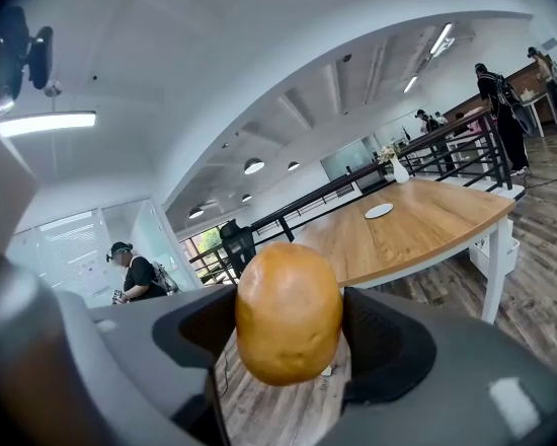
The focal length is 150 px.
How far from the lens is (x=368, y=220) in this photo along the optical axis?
2.354 feet

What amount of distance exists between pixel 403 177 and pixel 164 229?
3.440 metres

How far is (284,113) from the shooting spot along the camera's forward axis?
13.532ft

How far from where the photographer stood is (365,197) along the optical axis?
117.4 cm

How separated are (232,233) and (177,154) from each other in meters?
1.684

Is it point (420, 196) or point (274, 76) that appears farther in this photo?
point (274, 76)

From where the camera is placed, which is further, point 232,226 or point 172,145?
point 172,145

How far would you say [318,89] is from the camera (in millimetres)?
3425

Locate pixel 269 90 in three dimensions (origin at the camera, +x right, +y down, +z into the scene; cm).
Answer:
(-11.1, -136.0, 126.0)

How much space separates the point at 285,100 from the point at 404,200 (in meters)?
4.266

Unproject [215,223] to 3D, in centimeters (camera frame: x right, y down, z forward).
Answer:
(-261.9, 3.9, 611.8)

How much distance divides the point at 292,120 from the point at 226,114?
4055mm

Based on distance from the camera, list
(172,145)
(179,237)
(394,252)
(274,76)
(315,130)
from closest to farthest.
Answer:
(394,252) → (274,76) → (172,145) → (179,237) → (315,130)

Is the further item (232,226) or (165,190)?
(165,190)

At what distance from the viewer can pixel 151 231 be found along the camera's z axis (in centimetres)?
248.4

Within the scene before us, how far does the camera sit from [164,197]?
2532 mm

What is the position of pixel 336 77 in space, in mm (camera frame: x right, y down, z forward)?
(1439, -3714, 2769)

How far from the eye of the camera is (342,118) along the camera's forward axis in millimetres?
4963

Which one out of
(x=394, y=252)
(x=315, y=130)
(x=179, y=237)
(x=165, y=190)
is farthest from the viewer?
(x=315, y=130)

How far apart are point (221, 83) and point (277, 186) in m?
5.707

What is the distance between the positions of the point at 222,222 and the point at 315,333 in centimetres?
676.6

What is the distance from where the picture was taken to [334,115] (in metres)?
5.037

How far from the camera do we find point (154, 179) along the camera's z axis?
2.568 m
